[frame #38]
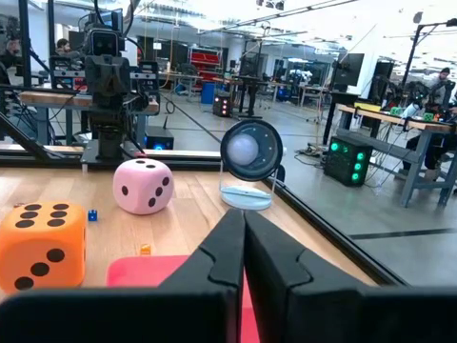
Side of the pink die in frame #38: left.
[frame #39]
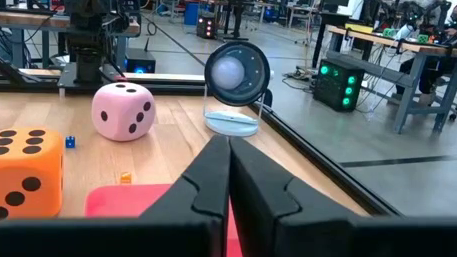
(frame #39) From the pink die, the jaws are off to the right as seen in the photo.
